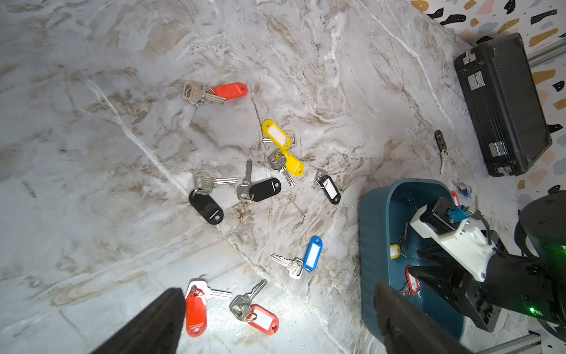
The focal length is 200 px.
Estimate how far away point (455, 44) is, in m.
0.498
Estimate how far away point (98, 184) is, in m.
0.206
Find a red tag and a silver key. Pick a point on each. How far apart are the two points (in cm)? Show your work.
Red tag: pixel (230, 91), depth ≈ 26.2 cm
Silver key: pixel (205, 182), depth ≈ 24.3 cm
Gap across the image ≈ 11.5 cm
Depth gap = 26.2 - 24.3 = 1.9 cm
Distance = sqrt(gap across the image^2 + depth gap^2) = sqrt(11.5^2 + 1.9^2) = 11.7 cm
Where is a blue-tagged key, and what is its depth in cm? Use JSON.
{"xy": [315, 247], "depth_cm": 29.1}
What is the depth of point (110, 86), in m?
0.218
